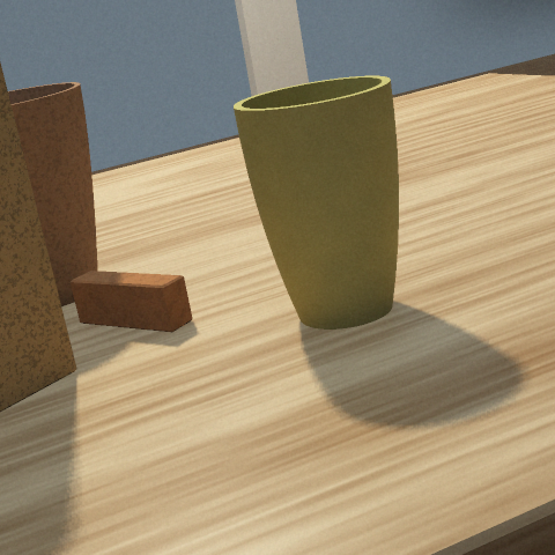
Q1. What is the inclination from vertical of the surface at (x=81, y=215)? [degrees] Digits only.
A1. 9

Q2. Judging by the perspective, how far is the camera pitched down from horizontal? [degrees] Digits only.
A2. 18

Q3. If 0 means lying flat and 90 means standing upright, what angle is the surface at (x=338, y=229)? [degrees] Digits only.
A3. 83

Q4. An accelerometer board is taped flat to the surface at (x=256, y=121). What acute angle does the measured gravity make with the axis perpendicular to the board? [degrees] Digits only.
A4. 89

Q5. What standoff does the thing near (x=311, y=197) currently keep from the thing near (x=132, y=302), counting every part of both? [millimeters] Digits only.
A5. 41

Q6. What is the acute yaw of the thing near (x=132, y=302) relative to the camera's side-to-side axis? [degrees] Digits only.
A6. 34

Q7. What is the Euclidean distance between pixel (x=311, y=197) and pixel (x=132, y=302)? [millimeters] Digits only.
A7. 99

